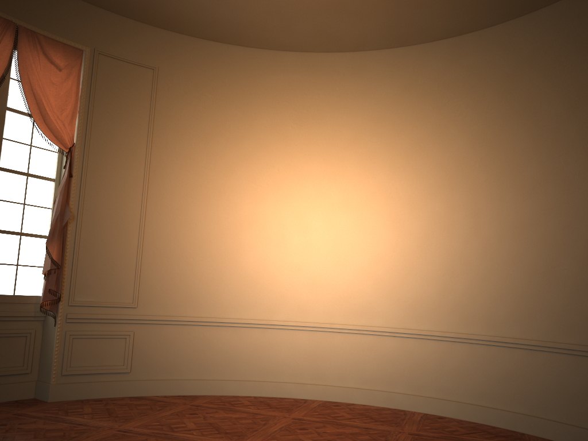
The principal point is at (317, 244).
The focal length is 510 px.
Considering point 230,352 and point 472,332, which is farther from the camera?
point 230,352

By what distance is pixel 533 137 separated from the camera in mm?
5160

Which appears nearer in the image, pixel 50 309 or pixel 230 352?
pixel 50 309

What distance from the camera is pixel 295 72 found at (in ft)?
21.0

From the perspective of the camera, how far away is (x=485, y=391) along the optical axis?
5217 mm

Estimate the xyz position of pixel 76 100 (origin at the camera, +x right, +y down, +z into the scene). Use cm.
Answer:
(-260, -155, 548)

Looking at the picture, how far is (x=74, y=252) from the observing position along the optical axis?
535 centimetres

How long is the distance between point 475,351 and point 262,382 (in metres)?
2.44

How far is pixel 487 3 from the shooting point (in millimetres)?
5200

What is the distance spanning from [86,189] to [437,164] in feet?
12.7

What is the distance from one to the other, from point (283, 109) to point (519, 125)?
2.78 meters

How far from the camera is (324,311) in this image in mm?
6063

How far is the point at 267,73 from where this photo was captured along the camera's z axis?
252 inches

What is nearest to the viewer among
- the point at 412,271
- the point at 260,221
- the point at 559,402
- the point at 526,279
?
the point at 559,402

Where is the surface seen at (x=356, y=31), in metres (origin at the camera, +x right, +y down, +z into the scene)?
(0.45, -2.46, 5.88)

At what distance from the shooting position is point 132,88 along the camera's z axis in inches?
230

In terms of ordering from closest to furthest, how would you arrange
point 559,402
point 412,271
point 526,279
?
point 559,402 < point 526,279 < point 412,271

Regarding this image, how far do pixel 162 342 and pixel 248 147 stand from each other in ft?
8.31

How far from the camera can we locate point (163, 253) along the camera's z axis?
19.3 ft

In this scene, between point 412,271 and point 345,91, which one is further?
point 345,91

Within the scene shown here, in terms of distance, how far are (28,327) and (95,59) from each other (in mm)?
2958

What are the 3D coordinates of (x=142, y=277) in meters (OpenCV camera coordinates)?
(-1.98, 0.37, 5.75)

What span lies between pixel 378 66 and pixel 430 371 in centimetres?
368
